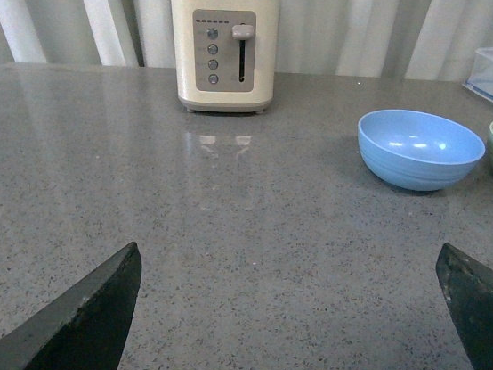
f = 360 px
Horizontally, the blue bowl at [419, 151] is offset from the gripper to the right.
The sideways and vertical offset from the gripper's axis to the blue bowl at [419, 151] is 21.1 centimetres right and 12.9 centimetres down.
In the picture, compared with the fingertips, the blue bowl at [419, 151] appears higher.
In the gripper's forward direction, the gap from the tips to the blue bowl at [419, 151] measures 34.4 centimetres.
